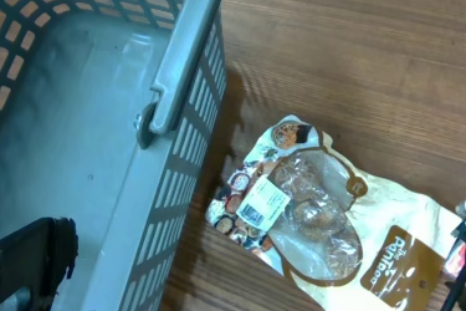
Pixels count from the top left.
In the photo, the basket at [193, 20] is found to the left of the gripper.
To be level with the basket at [193, 20], the gripper must still advance 11.8 cm.
